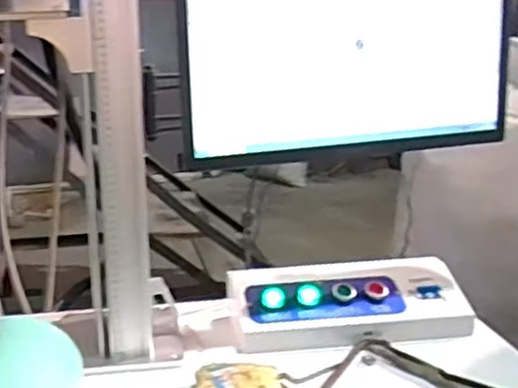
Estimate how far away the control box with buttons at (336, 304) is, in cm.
95.9
